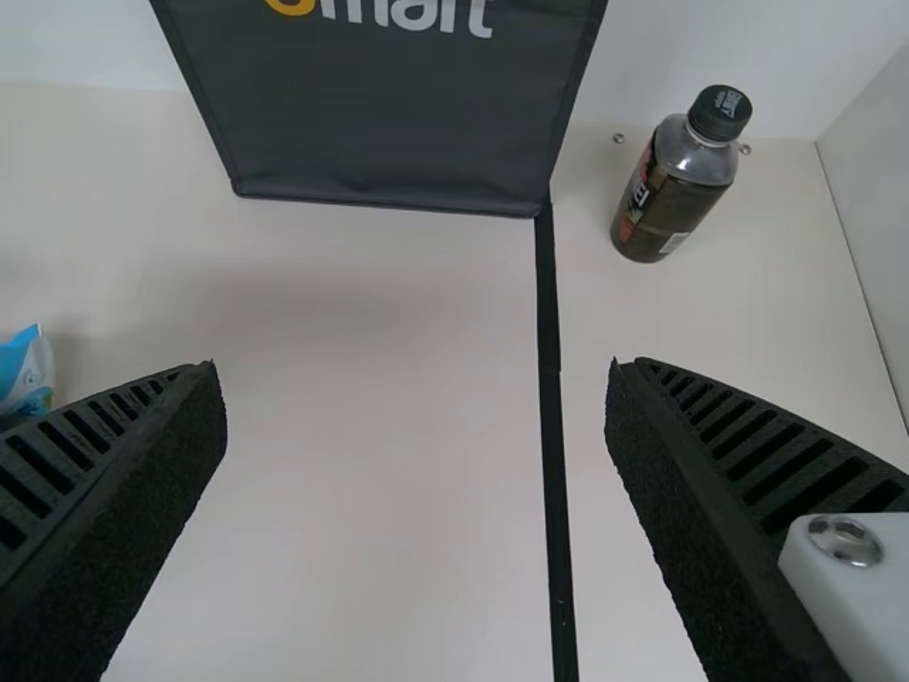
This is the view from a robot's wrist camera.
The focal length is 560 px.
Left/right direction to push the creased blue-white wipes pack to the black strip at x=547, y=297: right.
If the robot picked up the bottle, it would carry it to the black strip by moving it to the left in the frame.
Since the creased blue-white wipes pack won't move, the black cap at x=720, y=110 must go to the left in the image to meet it.
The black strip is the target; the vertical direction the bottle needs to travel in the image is down.
